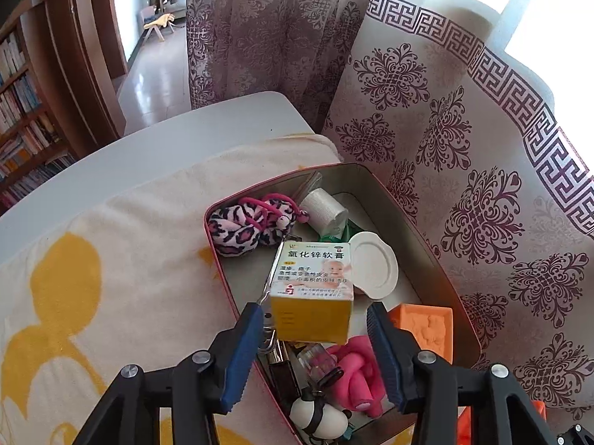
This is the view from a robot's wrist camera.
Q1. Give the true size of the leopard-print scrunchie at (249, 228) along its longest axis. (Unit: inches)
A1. 3.5 inches

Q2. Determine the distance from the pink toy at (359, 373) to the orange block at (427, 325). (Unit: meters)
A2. 0.071 meters

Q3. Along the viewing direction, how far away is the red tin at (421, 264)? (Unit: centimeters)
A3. 24.1 centimeters

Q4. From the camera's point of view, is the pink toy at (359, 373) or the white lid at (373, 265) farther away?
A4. the white lid

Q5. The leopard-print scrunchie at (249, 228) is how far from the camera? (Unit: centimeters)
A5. 22.1 centimeters

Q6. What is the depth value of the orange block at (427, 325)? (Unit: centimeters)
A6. 19.5 centimeters

